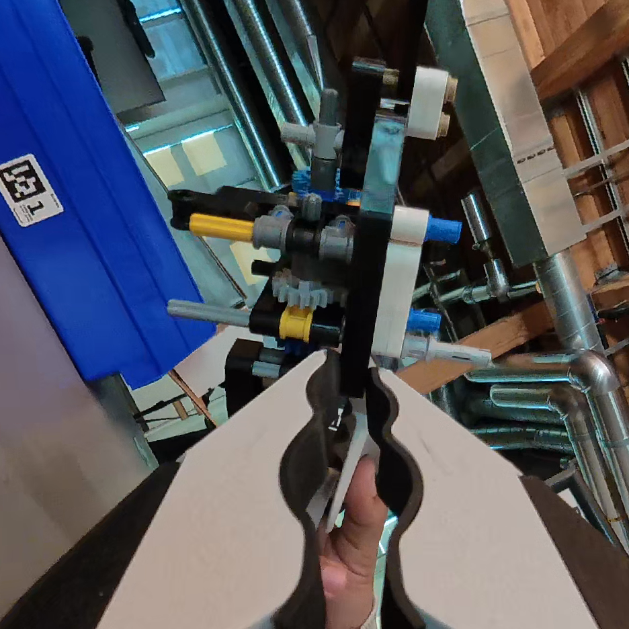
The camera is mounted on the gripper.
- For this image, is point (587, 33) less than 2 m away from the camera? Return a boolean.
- False
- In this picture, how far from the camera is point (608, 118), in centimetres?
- 320.2 cm
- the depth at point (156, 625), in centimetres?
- 6.4 cm
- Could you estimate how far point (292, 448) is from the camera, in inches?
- 3.9 in
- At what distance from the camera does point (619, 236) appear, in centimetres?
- 335.9 cm
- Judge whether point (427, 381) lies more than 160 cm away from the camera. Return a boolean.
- True
